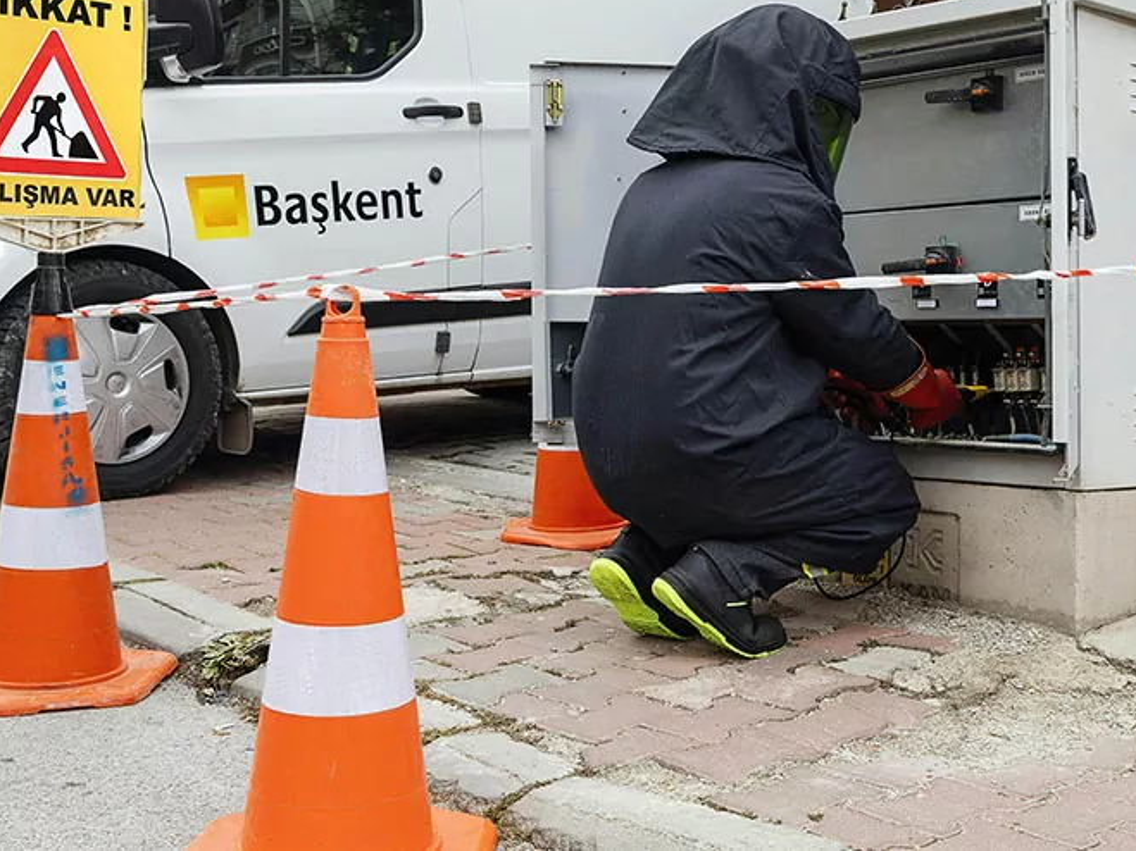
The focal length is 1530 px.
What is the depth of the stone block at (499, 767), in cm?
300.6
